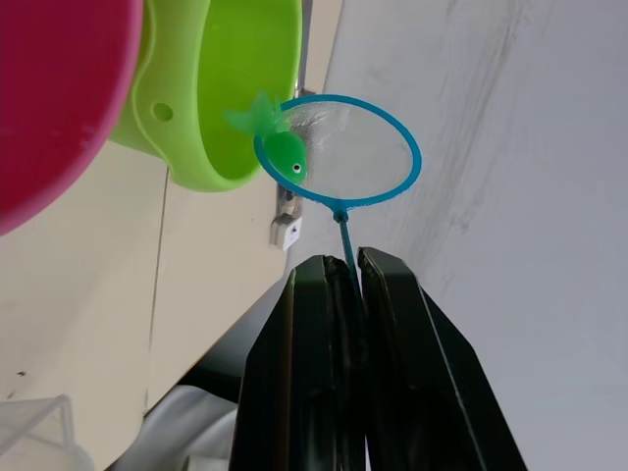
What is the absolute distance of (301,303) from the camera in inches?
2.76

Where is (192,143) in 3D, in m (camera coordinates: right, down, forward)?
(-0.050, -0.038, 0.159)

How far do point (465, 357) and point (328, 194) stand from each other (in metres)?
0.110

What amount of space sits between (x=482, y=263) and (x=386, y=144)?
536 millimetres

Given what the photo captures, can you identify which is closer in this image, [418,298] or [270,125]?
[418,298]

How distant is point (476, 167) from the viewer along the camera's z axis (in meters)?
0.612

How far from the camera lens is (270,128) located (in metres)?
0.179

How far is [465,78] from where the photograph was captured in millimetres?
586

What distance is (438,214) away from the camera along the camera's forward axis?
657mm

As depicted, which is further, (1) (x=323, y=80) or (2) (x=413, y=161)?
(1) (x=323, y=80)

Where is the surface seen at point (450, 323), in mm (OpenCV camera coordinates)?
(24, 16, 67)

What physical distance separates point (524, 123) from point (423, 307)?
0.609 metres

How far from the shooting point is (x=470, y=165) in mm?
615

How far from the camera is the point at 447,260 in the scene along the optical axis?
670 mm

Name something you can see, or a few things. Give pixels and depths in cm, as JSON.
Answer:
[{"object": "green toy fish", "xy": [286, 153], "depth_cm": 17.5}]

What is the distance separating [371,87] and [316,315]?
0.636 metres

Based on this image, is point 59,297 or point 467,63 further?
point 467,63

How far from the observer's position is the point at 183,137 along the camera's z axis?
156mm
